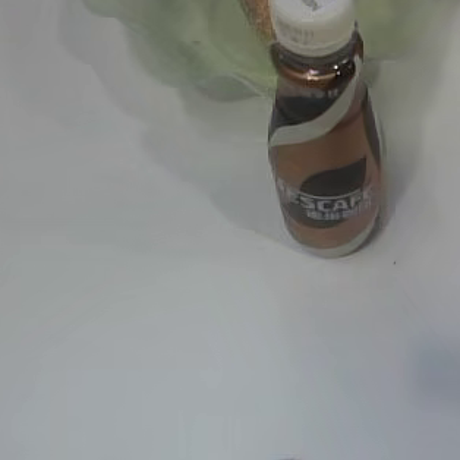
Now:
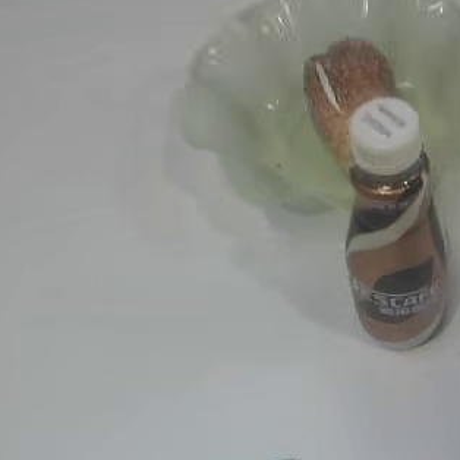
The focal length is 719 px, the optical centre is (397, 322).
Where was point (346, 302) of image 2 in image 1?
[269, 200]
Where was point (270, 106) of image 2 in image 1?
out of view
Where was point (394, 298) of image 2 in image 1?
[323, 200]
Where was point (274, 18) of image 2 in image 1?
out of view
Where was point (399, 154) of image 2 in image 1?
[327, 32]
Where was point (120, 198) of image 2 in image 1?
[9, 70]
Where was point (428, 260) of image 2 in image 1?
[361, 159]
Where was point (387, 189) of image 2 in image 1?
[314, 74]
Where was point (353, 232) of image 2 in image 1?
[277, 123]
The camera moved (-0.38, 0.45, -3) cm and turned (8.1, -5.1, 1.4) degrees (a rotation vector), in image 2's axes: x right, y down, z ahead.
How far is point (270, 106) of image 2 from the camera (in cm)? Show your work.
Same point in image 1: out of view, so can't triangulate
Depth by eye ≈ 53.3 cm
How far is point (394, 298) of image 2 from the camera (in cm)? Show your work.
Same point in image 1: (323, 200)
Lens distortion: small
With the camera's turn undone = (323, 200) rotated by (-8.1, 5.1, -1.4) degrees = (386, 304)
Parallax in x = 386 - 394 = -8 px, too small to triangulate
Depth by eye ≈ 38.4 cm
